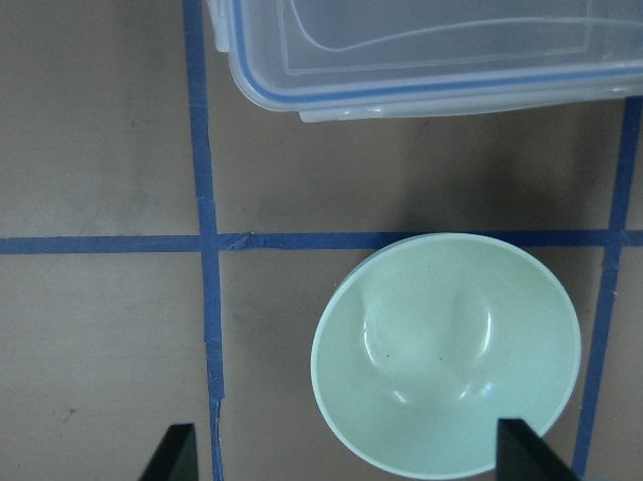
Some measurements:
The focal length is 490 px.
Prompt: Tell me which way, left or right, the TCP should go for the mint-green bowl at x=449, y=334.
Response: The mint-green bowl at x=449, y=334? right.

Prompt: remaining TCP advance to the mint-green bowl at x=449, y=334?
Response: Still 13.9 cm.

